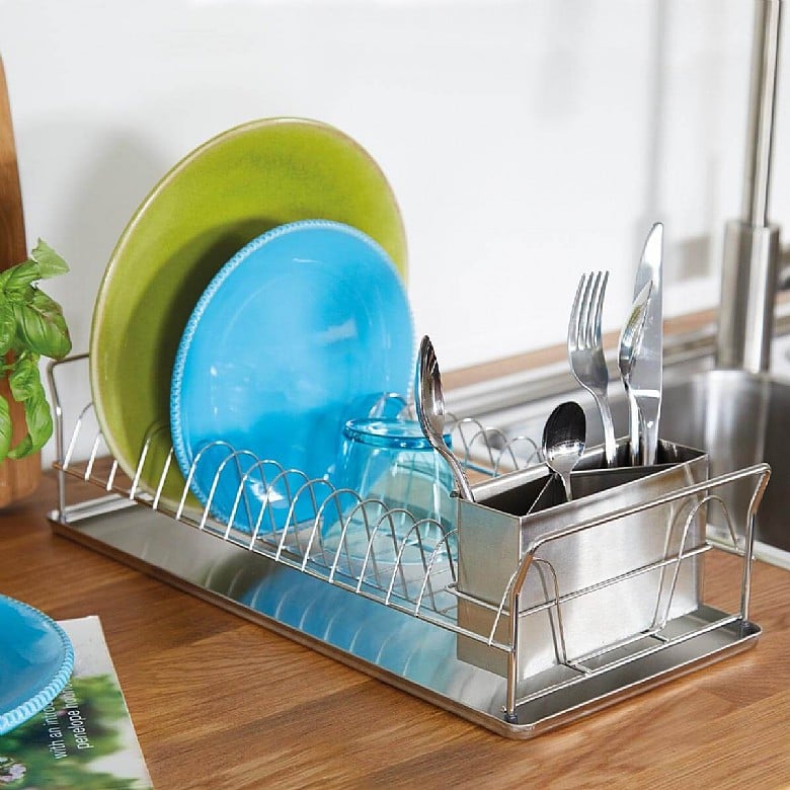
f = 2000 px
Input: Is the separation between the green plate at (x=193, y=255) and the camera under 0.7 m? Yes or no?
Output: No.
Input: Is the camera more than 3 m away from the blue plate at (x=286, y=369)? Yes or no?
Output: No.
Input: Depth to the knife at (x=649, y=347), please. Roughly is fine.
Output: Looks like 1.1 m.
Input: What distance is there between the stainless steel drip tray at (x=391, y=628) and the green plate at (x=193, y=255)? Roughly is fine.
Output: Somewhere around 0.3 m.
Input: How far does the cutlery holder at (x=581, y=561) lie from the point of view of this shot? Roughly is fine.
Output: It's roughly 1.0 m from the lens.
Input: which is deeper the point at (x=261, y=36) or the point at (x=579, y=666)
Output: The point at (x=261, y=36) is deeper.
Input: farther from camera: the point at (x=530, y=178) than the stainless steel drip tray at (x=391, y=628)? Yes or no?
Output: Yes.
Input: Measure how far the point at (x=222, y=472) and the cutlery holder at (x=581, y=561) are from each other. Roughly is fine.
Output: Close to 0.3 m.
